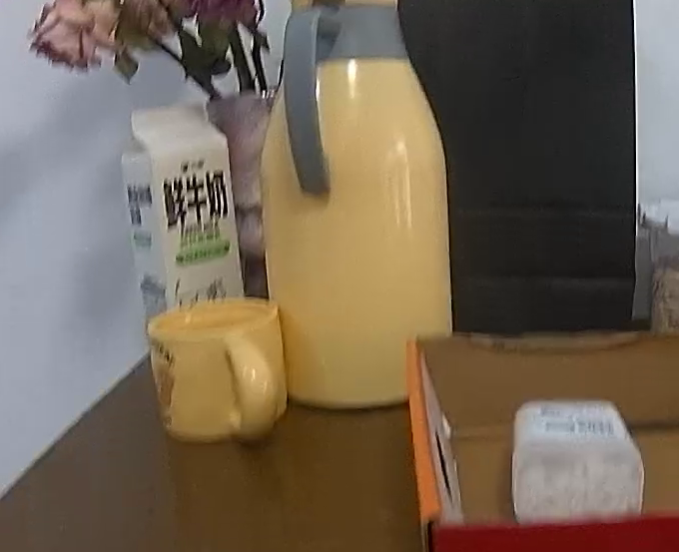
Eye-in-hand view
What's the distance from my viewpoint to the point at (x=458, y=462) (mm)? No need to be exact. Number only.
432
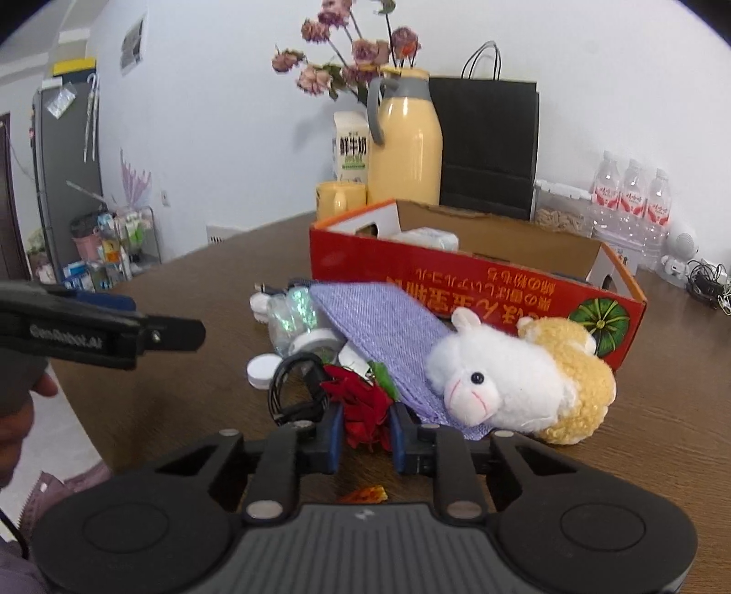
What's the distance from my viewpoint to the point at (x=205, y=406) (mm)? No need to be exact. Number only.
215
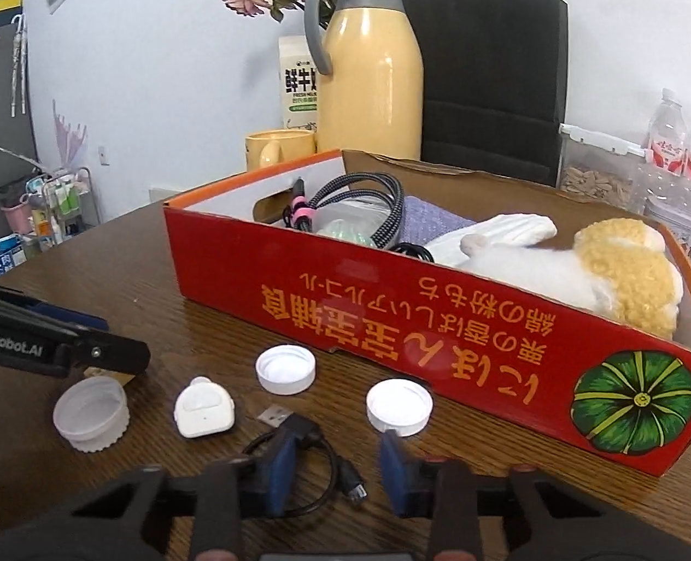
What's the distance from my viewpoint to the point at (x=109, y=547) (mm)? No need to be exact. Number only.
46
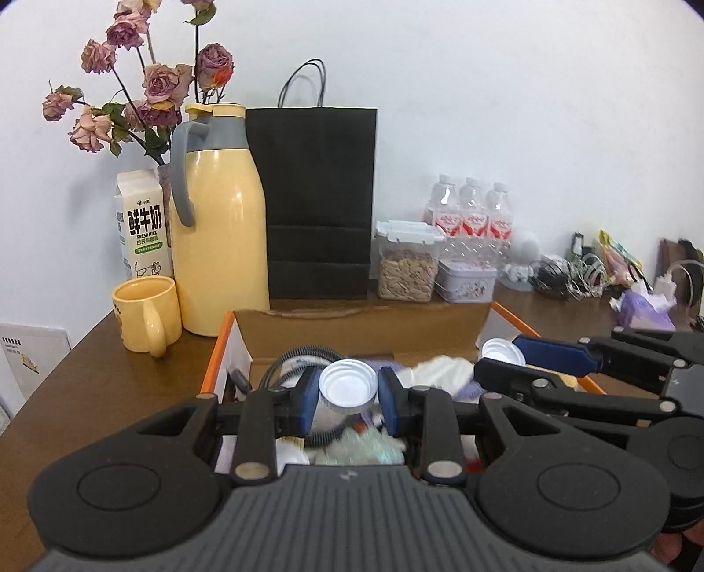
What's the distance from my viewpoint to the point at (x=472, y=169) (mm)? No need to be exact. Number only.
633
